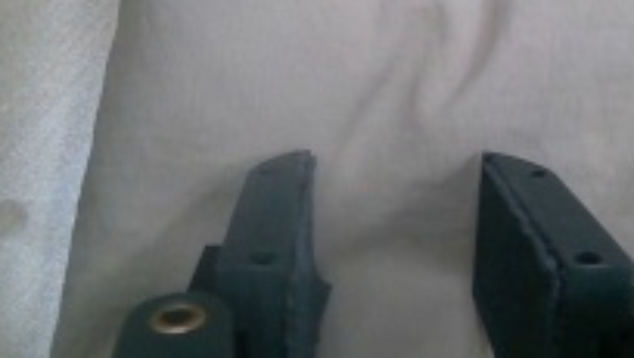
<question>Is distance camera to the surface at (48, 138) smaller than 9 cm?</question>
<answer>No</answer>
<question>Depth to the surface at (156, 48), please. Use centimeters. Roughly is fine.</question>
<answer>Around 11 cm</answer>
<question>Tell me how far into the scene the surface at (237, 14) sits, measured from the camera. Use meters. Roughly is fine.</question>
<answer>Around 0.11 m</answer>
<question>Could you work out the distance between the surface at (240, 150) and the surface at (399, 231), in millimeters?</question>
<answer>Around 27 mm</answer>
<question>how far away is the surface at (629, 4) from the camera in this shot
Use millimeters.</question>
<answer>Around 135 mm</answer>
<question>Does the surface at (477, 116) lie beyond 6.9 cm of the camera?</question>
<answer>Yes</answer>
